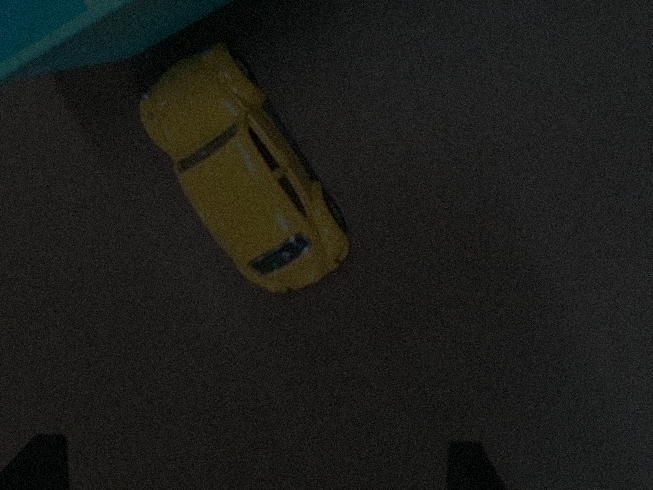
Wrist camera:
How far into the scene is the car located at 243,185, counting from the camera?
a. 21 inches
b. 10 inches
b.
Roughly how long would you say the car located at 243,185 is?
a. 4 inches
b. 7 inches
a.
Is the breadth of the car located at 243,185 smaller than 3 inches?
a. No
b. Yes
b.
